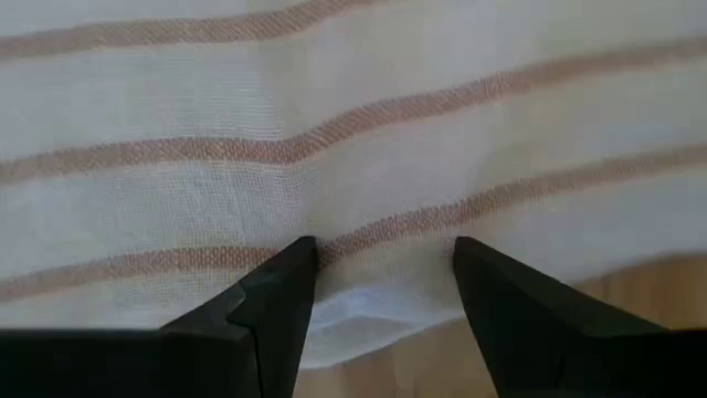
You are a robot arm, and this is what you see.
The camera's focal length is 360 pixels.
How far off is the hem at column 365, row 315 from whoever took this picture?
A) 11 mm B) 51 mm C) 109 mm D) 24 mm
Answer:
C
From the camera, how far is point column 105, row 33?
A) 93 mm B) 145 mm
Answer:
A
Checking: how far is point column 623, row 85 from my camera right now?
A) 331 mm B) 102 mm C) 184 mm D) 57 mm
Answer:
B
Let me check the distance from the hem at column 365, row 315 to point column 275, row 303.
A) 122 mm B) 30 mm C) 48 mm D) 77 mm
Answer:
C
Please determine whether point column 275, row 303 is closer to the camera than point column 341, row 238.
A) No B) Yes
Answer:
B
